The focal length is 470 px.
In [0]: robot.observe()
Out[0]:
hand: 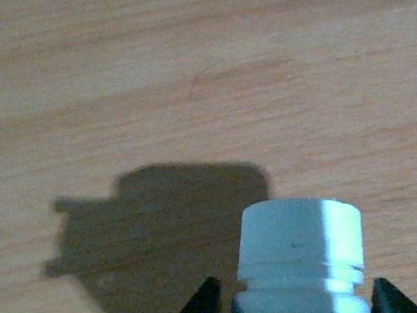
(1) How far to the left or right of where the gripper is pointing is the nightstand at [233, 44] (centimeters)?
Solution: 1.6 to the left
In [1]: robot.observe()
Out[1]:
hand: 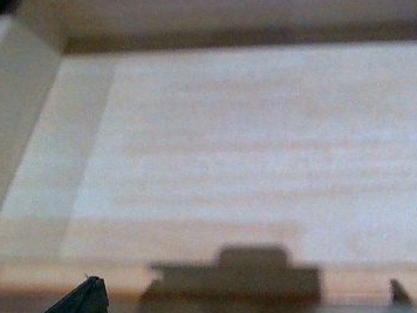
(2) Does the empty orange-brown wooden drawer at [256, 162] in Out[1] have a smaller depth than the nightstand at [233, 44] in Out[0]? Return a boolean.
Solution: False
